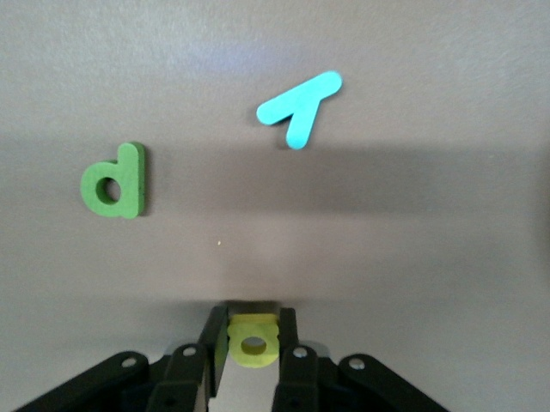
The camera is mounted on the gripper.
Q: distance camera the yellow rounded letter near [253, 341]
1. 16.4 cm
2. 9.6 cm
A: 1
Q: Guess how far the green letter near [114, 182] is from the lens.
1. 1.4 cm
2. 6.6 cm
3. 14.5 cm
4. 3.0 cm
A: 3
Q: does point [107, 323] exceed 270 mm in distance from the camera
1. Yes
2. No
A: 2
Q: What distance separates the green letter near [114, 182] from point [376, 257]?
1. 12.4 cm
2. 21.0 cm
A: 1
